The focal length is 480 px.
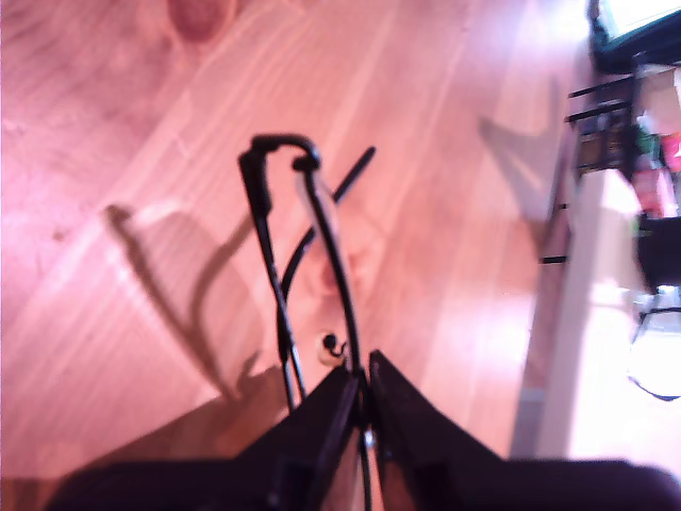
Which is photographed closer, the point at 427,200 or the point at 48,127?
the point at 48,127

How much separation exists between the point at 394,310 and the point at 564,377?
0.190m

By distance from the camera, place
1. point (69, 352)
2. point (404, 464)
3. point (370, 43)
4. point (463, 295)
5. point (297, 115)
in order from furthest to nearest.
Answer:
point (463, 295)
point (370, 43)
point (297, 115)
point (69, 352)
point (404, 464)

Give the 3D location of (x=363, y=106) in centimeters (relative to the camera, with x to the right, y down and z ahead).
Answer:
(0.6, -5.9, 18.3)

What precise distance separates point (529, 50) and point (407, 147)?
157mm

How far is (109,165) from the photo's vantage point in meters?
0.114

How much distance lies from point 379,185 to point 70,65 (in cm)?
10.9

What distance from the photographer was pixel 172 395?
121 mm

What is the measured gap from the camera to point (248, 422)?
136mm

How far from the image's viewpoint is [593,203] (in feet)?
1.286

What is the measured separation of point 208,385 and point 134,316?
0.089 ft

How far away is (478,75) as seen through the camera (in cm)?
25.2

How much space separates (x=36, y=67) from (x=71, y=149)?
1.8 cm

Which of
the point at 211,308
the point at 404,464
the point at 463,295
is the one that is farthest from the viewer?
the point at 463,295

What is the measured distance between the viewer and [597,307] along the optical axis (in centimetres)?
34.8

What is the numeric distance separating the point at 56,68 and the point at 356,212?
3.93 inches

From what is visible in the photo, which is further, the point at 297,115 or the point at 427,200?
the point at 427,200

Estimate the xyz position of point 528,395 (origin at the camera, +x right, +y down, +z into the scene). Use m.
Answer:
(0.099, 0.074, 0.265)

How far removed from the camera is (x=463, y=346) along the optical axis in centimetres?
22.1

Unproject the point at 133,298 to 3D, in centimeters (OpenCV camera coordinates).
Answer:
(-5.1, 0.9, 11.6)

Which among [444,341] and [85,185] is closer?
[85,185]

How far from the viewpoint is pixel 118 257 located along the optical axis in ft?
0.375

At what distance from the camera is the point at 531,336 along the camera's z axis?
27.3cm
